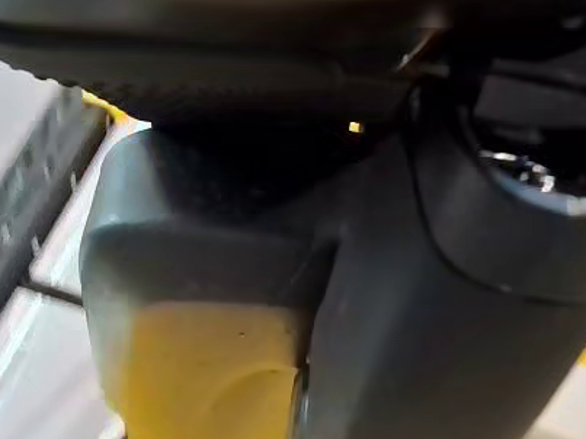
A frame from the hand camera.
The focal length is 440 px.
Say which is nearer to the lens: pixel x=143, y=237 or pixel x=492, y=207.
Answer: Pixel x=492, y=207
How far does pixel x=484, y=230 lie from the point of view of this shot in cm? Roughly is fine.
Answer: 6cm
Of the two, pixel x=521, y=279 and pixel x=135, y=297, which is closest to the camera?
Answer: Pixel x=521, y=279
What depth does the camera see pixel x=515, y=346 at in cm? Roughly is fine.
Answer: 7cm
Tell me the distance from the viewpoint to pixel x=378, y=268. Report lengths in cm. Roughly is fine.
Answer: 7cm
